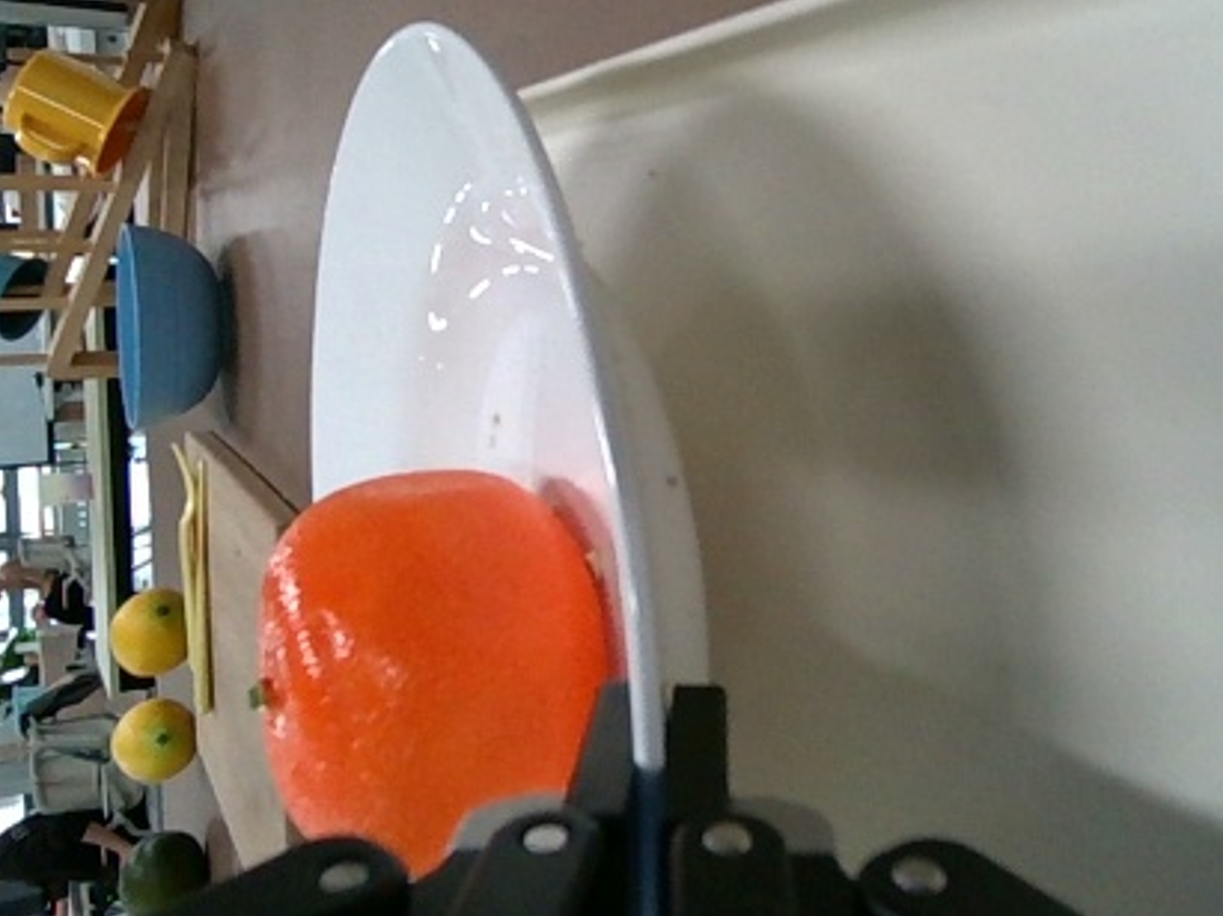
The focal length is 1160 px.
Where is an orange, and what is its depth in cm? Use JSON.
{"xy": [435, 652], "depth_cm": 19.1}
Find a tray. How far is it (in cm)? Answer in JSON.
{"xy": [1150, 289], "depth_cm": 14.3}
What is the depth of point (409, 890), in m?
0.114
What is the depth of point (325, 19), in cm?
50.1
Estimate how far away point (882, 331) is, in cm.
18.7
